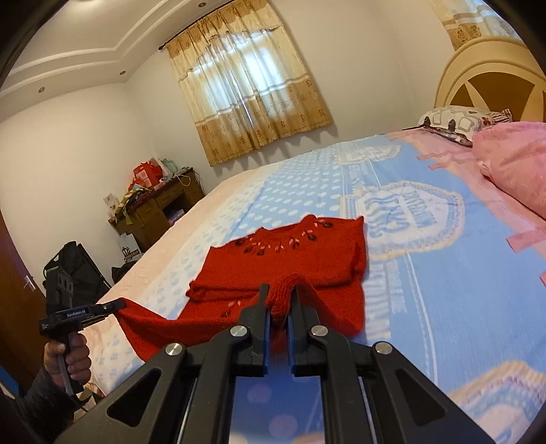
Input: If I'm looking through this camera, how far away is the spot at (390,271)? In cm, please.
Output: 31.5cm
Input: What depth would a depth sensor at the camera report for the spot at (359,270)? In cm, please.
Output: 32.6cm
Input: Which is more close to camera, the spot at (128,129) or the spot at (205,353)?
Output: The spot at (205,353)
